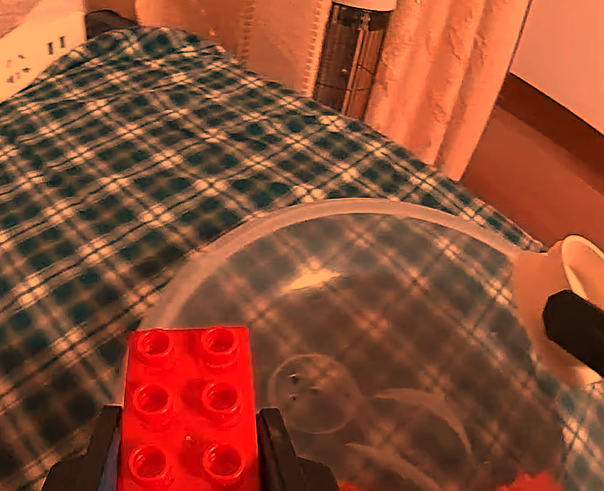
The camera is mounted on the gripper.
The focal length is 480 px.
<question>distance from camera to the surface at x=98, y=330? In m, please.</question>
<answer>0.187 m</answer>
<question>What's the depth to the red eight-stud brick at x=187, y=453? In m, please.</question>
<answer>0.094 m</answer>
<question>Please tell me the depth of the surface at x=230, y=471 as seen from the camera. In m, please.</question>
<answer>0.093 m</answer>
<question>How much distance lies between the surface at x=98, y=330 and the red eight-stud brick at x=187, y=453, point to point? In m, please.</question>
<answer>0.112 m</answer>
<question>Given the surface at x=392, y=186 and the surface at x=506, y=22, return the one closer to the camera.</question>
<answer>The surface at x=392, y=186</answer>
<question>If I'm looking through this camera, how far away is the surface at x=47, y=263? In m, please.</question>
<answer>0.206 m</answer>
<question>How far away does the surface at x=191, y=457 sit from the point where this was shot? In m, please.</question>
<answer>0.094 m</answer>
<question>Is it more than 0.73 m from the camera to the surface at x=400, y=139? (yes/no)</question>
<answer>Yes</answer>
